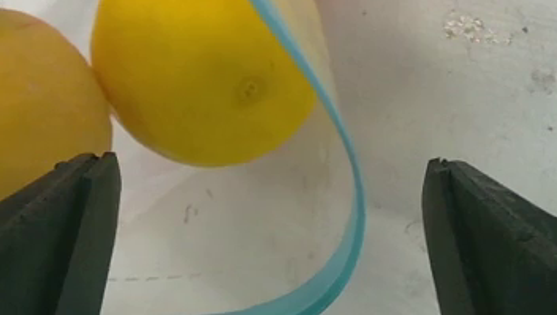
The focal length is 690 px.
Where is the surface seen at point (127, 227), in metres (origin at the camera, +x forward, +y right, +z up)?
(0.349, -0.075, -0.034)

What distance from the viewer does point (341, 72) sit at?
0.29 meters

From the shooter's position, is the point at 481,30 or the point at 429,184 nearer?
the point at 429,184

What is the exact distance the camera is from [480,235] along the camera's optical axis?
11.4cm

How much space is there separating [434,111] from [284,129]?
0.08m

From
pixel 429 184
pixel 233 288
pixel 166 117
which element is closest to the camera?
pixel 429 184

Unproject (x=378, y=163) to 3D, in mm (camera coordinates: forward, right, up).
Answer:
(275, 40, -2)

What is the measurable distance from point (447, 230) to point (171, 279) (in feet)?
0.71

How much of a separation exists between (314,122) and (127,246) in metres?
0.12

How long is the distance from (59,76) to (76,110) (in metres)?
0.01

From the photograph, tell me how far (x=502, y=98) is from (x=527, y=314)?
169mm

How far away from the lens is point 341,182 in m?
0.28

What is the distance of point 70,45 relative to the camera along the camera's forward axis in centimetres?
19.9

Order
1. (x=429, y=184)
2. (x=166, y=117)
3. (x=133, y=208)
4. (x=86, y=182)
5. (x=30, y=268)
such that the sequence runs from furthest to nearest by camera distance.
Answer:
(x=133, y=208), (x=166, y=117), (x=429, y=184), (x=86, y=182), (x=30, y=268)

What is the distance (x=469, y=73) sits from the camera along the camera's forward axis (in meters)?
0.26

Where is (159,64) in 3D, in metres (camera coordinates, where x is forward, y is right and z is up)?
(0.190, -0.033, 0.026)

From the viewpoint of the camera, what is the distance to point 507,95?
0.816 ft

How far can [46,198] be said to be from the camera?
0.11 metres

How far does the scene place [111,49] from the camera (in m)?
0.20

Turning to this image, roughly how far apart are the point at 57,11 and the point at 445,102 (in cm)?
23.5

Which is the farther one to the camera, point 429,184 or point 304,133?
point 304,133

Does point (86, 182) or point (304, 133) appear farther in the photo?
point (304, 133)

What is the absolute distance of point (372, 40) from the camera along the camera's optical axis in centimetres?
27.8
